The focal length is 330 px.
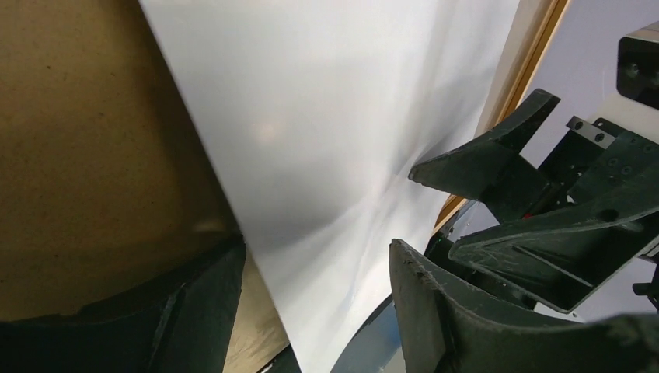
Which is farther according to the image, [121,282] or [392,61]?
[392,61]

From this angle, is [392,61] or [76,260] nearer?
[76,260]

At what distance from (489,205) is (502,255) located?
9.6 centimetres

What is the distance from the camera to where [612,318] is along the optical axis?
1.43 inches

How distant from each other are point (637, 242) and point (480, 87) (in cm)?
19.2

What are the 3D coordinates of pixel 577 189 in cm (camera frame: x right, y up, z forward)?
(15.9, 0.0, 21.6)

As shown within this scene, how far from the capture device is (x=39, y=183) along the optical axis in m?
0.077

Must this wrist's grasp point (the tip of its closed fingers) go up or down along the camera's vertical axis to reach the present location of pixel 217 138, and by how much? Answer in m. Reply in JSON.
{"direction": "up", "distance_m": 0.040}

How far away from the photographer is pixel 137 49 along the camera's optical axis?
8.0cm

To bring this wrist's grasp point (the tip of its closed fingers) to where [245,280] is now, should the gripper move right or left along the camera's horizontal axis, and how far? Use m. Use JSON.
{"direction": "left", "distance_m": 0.038}

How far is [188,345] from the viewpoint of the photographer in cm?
8.8

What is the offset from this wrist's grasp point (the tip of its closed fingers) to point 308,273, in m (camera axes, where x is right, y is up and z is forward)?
(-0.008, -0.025, 0.050)

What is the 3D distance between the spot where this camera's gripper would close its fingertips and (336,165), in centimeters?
4.4

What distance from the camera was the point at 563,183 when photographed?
9.41 inches

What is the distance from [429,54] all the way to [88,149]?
0.178 meters

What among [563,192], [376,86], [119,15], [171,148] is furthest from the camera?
[563,192]

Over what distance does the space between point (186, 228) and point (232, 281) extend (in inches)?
1.05

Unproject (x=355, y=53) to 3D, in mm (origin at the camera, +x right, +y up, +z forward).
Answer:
(9, 58, 141)

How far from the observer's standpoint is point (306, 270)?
0.195 metres

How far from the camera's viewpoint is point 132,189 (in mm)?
96

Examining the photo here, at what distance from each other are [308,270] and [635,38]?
0.241 m

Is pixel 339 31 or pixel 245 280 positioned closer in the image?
pixel 339 31

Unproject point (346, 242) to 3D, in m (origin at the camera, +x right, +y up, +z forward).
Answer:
(0.008, -0.035, 0.223)

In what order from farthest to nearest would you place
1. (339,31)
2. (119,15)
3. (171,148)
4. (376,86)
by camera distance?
(376,86) → (339,31) → (171,148) → (119,15)

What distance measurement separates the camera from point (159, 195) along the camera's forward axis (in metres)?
0.105

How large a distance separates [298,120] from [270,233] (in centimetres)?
5.3

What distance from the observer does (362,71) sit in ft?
0.496
